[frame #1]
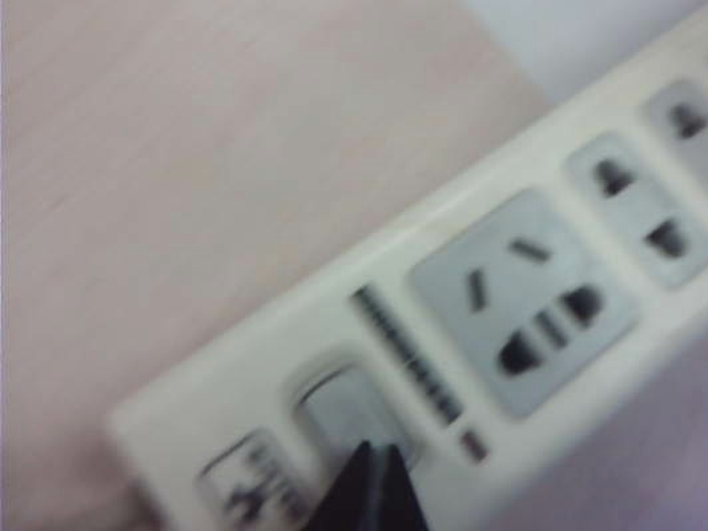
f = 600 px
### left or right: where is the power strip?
right

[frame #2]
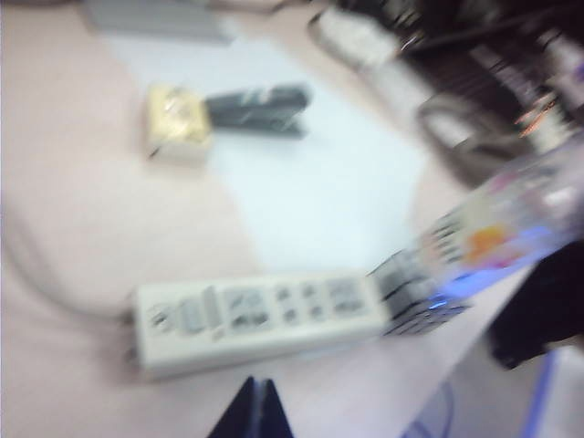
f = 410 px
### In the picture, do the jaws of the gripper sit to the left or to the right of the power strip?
right

